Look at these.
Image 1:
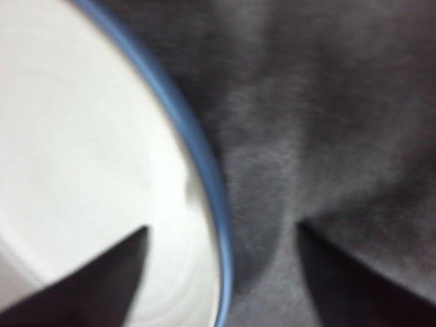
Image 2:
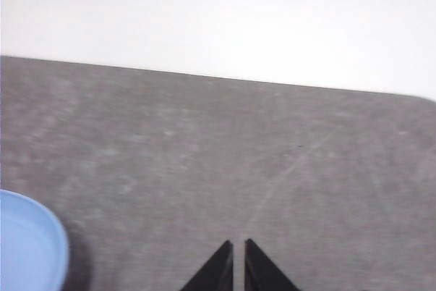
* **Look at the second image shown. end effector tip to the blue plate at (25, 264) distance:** 20.2 centimetres.
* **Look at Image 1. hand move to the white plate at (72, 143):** Left: 7.1 centimetres, up: 2.2 centimetres, forward: 4.2 centimetres.
